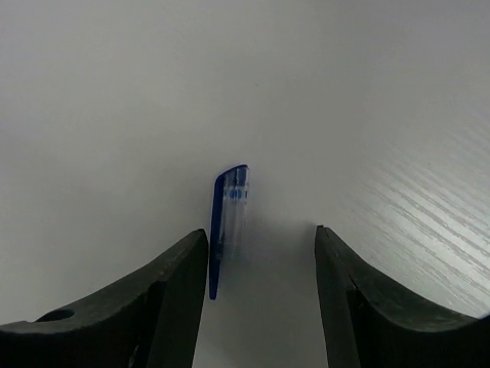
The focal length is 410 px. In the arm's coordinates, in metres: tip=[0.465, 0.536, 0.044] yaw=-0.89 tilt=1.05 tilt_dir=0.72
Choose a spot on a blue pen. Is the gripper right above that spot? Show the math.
Blue pen: at (230, 188)
Where the gripper would land: (260, 237)
Error right in the picture: about -0.011 m
Error up in the picture: about 0.019 m
Picture right, in the arm's axes = (cos(yaw), sin(yaw)) = (cos(-0.89), sin(-0.89)) = (0.629, -0.777)
Picture up, in the arm's axes = (-sin(yaw), cos(yaw)) = (0.777, 0.629)
Move = error right * picture right + error up * picture up = -0.011 * (0.629, -0.777) + 0.019 * (0.777, 0.629) = (0.008, 0.020) m
Target = tip + move = (0.465, 0.536) + (0.008, 0.020) = (0.473, 0.556) m
Distance to move = sqrt(0.008^2 + 0.020^2) = 0.022 m
Lined up (within 0.02 m)? 0.022 >= 0.02, so no
